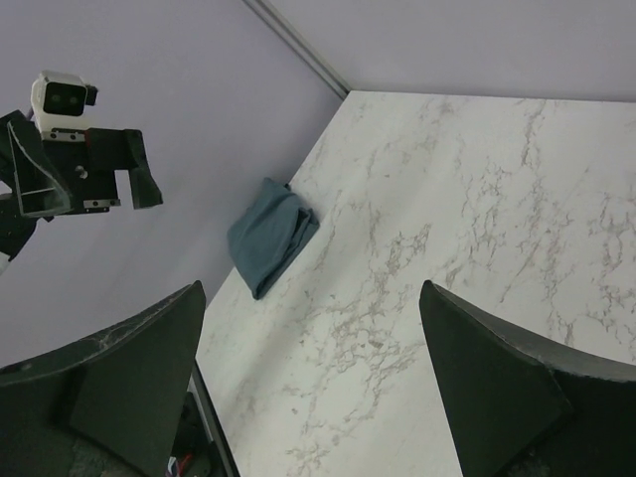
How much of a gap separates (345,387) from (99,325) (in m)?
0.640

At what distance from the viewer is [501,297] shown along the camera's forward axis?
44.0cm

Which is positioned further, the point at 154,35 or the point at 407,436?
the point at 154,35

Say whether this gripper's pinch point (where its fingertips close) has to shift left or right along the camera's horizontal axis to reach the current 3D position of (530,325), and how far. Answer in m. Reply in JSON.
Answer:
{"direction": "right", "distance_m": 0.226}

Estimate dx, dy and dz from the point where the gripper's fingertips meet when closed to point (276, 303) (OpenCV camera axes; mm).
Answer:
(-73, 101, 587)

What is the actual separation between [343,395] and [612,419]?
514 mm

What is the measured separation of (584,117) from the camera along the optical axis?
466 millimetres

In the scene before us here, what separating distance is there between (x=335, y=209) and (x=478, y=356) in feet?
2.130

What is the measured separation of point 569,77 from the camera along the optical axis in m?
0.464

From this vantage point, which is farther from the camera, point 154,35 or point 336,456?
point 154,35

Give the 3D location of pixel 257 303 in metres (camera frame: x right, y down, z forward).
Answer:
(-0.117, 0.129, 0.780)

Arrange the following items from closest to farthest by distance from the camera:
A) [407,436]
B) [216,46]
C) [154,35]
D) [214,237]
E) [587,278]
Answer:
[587,278], [407,436], [154,35], [216,46], [214,237]

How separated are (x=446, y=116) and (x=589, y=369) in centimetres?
63.5

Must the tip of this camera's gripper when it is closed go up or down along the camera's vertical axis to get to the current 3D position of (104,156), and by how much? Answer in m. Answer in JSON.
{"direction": "up", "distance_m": 0.118}

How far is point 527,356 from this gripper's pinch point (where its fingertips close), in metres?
0.083

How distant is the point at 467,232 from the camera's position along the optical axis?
1.677ft

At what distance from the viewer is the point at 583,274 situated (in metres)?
0.390

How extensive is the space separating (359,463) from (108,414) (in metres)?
0.464

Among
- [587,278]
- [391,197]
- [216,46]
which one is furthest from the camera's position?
[216,46]

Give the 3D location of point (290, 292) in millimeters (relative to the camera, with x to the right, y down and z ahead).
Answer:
(-47, 99, 721)

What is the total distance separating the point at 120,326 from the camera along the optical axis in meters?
0.100

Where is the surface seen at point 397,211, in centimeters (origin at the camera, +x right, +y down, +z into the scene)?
(13.0, -4.5, 62.0)

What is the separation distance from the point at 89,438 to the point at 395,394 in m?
0.454

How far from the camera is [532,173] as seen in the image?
0.483 metres

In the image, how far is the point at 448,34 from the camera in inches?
20.89

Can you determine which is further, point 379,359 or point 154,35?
point 154,35

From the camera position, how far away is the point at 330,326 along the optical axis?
60.9 cm
